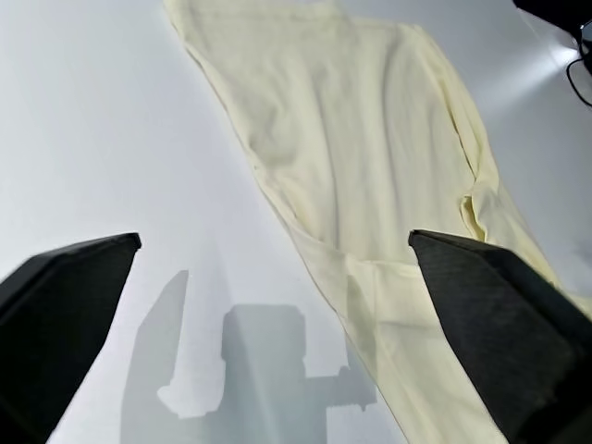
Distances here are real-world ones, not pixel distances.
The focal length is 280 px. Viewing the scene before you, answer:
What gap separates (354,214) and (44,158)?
7.62 inches

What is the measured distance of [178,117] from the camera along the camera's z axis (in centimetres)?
18.9

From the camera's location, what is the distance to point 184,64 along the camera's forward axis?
0.21 meters

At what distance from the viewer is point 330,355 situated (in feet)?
0.55

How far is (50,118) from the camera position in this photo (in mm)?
157

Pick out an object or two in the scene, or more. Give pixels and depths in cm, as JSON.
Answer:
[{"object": "shirt", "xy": [370, 139], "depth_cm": 25.8}]

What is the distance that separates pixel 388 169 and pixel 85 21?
253 mm

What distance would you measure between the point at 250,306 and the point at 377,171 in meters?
0.16

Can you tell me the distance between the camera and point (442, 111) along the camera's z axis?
12.94 inches

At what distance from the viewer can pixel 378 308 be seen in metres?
0.19

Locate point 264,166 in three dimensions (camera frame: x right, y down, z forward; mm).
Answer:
(-23, -49, 200)

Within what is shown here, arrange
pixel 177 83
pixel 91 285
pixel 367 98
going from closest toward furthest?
pixel 91 285
pixel 177 83
pixel 367 98

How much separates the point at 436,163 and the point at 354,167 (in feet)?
0.35

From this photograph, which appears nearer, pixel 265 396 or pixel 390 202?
pixel 265 396

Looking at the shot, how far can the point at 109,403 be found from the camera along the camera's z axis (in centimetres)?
12.2

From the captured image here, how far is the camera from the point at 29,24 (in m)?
0.17

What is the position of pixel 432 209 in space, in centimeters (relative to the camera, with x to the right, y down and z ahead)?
(12.5, -2.3, 25.6)

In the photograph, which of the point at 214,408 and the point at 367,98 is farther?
the point at 367,98
